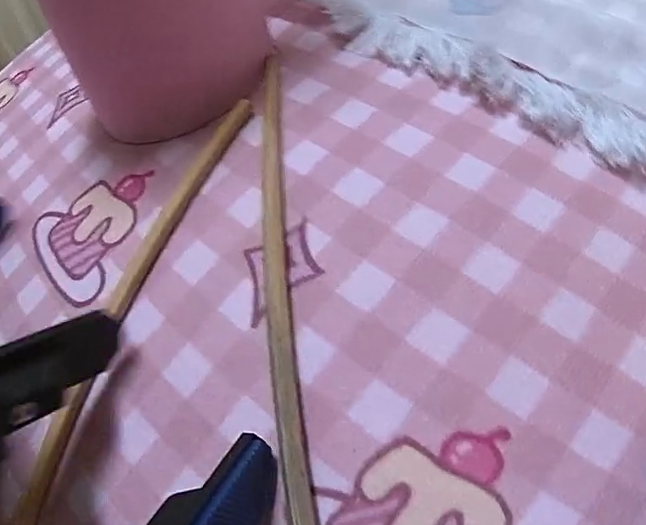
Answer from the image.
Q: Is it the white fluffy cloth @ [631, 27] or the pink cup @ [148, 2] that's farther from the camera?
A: The white fluffy cloth
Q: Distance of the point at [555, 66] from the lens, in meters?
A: Approximately 0.168 meters
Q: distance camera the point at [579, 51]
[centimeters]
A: Approximately 17.1 centimeters
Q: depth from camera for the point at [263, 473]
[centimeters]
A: Approximately 11.3 centimeters
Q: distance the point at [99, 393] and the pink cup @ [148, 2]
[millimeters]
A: Approximately 117 millimeters
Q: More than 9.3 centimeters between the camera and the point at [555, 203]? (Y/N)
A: Y
